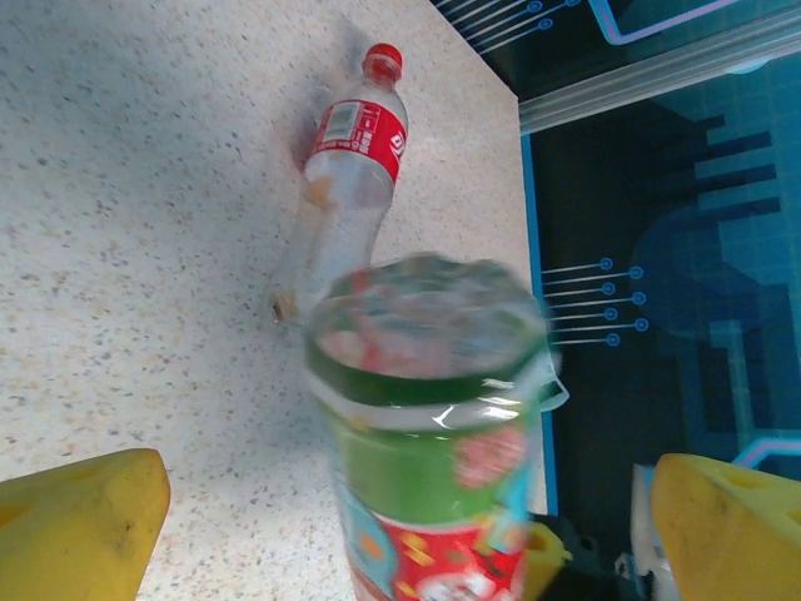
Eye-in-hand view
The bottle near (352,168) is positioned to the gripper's left.
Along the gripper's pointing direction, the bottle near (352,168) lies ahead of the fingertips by 0.24 m.
